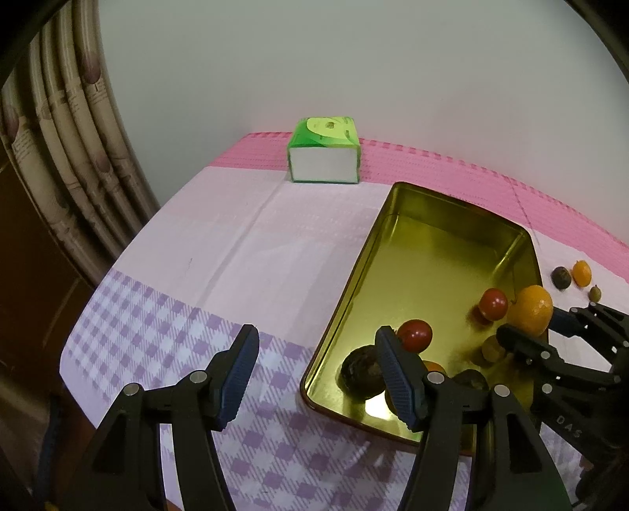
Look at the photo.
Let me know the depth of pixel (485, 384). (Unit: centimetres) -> It's 13 cm away.
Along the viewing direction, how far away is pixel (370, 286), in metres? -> About 0.22 m.
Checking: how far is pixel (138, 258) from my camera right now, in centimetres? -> It's about 26 cm away.
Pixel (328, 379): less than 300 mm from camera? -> yes
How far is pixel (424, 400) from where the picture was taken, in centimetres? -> Somewhere near 6 cm.
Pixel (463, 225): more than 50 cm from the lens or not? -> no
